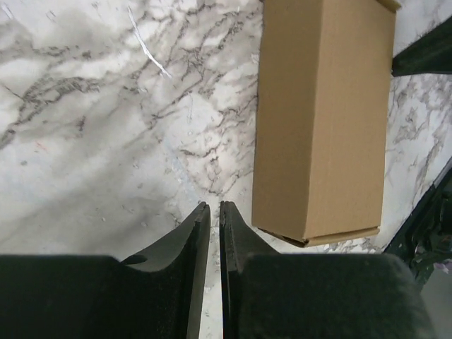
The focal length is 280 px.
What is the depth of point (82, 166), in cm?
14.8
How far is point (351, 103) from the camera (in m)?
0.192
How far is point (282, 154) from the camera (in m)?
0.192
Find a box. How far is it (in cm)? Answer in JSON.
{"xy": [327, 49], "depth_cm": 17.4}
